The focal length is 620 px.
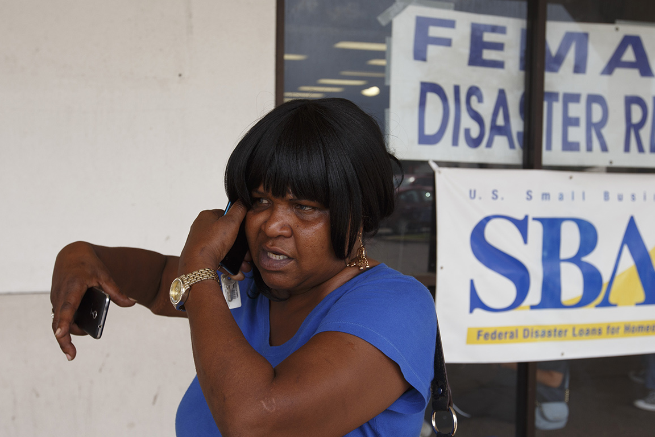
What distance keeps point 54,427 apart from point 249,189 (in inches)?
83.5

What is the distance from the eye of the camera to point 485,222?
120 inches

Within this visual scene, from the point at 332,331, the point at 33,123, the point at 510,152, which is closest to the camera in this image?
the point at 332,331

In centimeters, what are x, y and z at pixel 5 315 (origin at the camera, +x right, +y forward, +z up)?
(-138, 271, -42)

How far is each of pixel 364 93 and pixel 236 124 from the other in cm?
65

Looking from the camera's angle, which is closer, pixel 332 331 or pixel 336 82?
pixel 332 331

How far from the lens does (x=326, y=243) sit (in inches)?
45.9

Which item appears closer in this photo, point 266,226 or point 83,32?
point 266,226

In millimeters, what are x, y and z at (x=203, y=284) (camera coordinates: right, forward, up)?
(-212, 1073, -114)

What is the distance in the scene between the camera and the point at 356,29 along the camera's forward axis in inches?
120

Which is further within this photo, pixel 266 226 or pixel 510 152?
pixel 510 152

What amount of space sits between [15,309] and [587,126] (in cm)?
292

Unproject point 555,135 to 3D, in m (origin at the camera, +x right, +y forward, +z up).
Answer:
(1.21, 3.24, 0.44)

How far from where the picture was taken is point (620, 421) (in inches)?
135

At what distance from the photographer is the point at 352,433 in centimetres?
106

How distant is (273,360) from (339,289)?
19 cm

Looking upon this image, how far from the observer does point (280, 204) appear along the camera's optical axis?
1.15 metres

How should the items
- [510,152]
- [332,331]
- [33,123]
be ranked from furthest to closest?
1. [510,152]
2. [33,123]
3. [332,331]

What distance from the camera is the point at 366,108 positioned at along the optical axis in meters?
2.99

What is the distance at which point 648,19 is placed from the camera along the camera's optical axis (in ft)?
10.9

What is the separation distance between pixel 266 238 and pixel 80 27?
2007 mm

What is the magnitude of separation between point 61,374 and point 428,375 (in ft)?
7.11

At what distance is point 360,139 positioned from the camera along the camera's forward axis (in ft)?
3.68
